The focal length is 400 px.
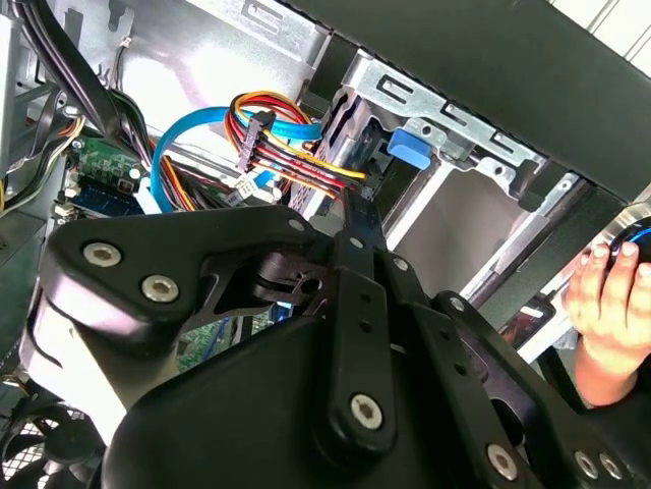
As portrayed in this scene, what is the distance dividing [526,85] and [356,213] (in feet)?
0.23

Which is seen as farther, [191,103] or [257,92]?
[191,103]

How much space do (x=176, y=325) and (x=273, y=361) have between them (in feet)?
0.06

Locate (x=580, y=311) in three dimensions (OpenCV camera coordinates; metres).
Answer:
(0.254, 0.068, 0.396)

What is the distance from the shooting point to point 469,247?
0.738ft

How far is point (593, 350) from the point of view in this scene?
0.41 meters

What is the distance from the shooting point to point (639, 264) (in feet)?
1.14

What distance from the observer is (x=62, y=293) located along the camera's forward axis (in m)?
0.07

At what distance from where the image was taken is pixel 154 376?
69 mm

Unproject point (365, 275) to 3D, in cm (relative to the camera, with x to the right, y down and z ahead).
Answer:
(1.1, 0.9, 10.7)

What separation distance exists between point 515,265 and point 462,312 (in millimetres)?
70

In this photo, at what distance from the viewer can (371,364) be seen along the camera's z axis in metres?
0.07

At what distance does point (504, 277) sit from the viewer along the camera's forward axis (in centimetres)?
17.5

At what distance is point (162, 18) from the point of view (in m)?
0.26

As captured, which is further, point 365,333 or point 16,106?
point 16,106

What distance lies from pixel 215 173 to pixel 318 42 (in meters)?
0.22

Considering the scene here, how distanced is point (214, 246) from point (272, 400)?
3.6cm

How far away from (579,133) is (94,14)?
9.28 inches

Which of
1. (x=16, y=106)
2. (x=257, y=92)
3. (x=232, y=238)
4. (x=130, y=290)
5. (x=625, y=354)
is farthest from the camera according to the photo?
(x=625, y=354)

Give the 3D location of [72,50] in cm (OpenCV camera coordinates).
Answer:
(-10.2, -7.7, 16.1)

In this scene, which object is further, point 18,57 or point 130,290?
point 18,57

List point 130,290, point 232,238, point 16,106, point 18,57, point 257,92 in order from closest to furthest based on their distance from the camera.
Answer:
point 130,290
point 232,238
point 18,57
point 257,92
point 16,106

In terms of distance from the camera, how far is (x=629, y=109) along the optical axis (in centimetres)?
13.5
